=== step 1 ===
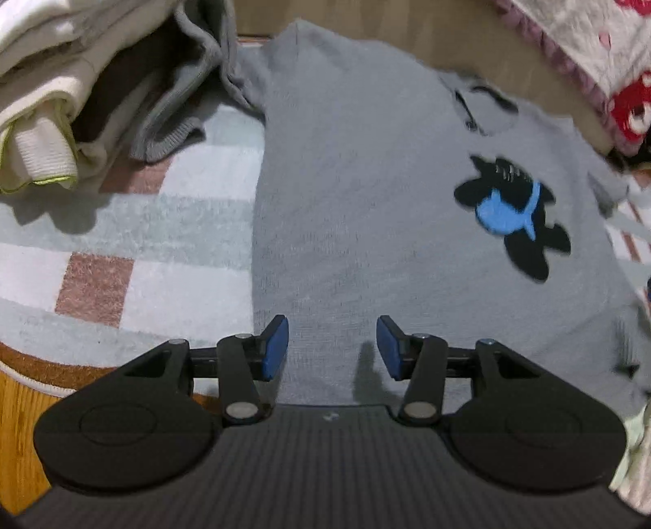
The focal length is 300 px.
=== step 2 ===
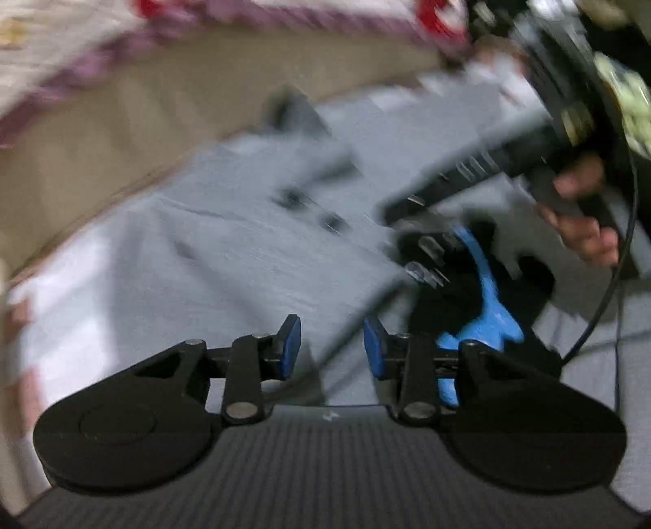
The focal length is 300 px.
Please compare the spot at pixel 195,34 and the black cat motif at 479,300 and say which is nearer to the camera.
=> the black cat motif at 479,300
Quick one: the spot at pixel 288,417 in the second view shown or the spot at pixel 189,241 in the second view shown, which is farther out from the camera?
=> the spot at pixel 189,241 in the second view shown
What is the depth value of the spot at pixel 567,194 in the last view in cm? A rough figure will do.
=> 14 centimetres
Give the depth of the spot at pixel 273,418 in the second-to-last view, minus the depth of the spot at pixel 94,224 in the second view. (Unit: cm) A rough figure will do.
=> -27 centimetres
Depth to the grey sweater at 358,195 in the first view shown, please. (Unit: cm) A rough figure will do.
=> 26 centimetres
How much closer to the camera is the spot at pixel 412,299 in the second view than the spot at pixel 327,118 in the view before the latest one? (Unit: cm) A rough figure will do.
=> 9 centimetres
